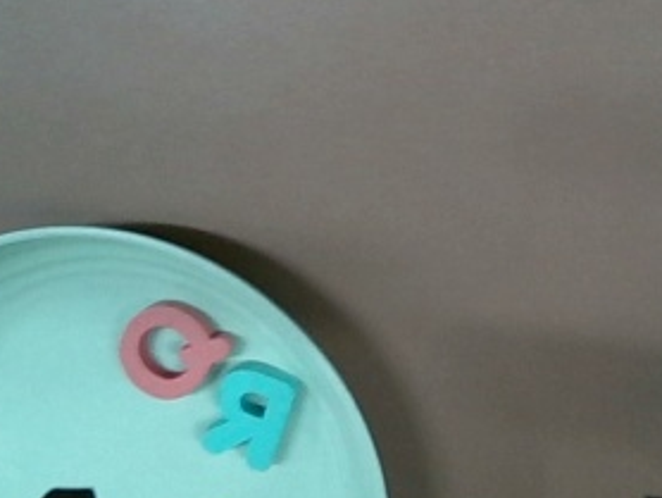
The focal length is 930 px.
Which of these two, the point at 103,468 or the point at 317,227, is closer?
the point at 317,227

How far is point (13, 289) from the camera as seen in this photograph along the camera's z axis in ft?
1.09

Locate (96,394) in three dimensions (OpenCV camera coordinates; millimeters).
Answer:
(-82, 51, 339)

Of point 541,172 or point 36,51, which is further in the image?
point 36,51

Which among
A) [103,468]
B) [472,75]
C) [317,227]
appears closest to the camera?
[472,75]

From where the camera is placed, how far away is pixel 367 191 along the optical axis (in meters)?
0.31

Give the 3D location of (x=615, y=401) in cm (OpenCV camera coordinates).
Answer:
(9.6, 5.1, 30.6)

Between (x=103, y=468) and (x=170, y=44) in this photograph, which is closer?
(x=170, y=44)

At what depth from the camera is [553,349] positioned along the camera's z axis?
306 mm

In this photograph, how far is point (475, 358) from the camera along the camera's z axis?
0.31 m

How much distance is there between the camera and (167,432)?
0.34 meters

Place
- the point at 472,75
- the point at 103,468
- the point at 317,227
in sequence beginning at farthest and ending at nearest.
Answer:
the point at 103,468, the point at 317,227, the point at 472,75

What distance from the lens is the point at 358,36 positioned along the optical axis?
11.66 inches

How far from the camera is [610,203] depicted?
0.957 feet

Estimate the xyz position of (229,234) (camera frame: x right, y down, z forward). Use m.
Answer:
(-0.034, -0.005, 0.320)

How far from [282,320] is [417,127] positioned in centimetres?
7.6

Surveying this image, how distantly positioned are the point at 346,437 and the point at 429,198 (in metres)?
0.08

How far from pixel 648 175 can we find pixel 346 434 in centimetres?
13.0

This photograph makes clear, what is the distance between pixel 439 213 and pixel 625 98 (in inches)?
2.77

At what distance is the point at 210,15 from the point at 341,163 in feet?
0.21

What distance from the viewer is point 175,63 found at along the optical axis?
31.1cm

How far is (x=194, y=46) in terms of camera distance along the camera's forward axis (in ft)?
1.01

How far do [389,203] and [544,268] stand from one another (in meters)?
0.06
